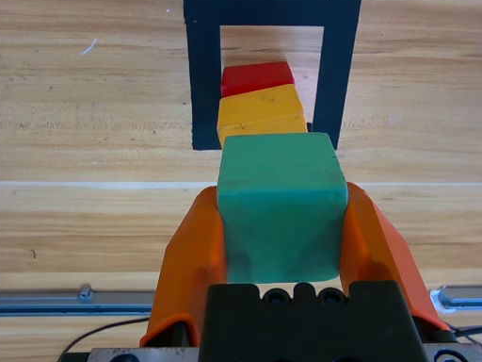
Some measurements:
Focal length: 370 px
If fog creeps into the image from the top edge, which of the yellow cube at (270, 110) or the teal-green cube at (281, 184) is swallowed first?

the yellow cube

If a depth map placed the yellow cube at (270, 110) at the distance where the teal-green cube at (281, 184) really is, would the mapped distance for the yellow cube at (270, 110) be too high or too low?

too low

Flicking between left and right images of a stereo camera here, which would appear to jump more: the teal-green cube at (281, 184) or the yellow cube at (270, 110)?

the teal-green cube

